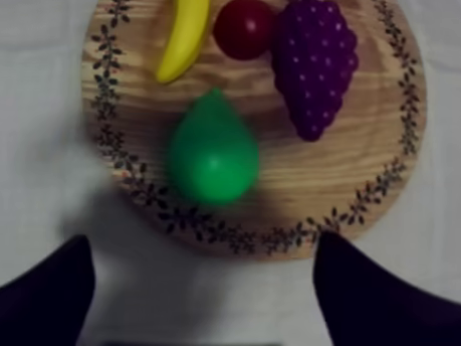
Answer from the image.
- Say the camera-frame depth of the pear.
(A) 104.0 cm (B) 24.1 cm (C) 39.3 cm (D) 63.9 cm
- B
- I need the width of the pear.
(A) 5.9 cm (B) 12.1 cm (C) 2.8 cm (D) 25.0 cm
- A
